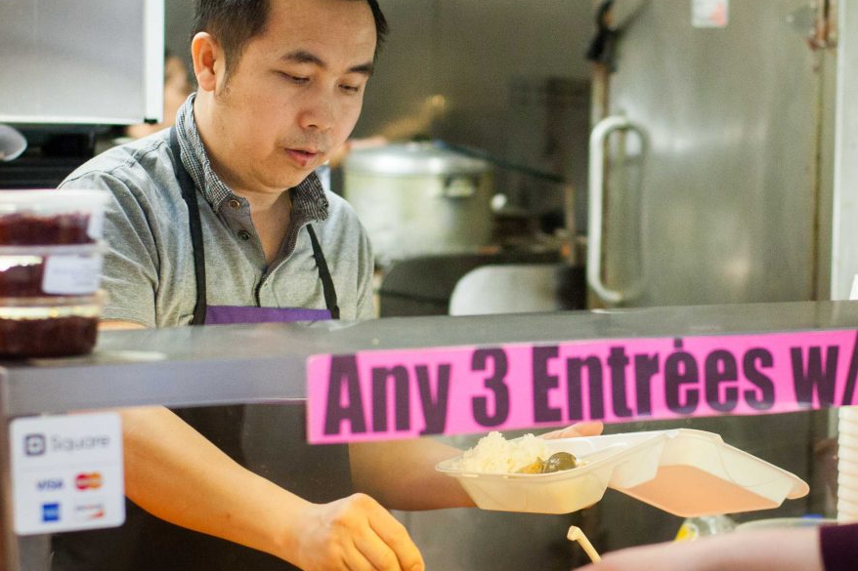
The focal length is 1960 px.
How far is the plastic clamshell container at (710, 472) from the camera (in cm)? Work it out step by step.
Opposite edges: (611, 483), (808, 491)
Actual span ≈ 29.9 cm
Span in pixels = sqrt((808 - 611)^2 + (491 - 483)^2) = 197 px
Depth = focal length * actual span / span in pixels = 1960 * 29.9 / 197 = 297.5 cm
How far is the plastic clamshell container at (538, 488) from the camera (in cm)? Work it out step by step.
Opposite edges: (437, 466), (662, 449)
Actual span ≈ 33.5 cm
Span in pixels = sqrt((662 - 437)^2 + (466 - 449)^2) = 226 px
Depth = focal length * actual span / span in pixels = 1960 * 33.5 / 226 = 290.5 cm
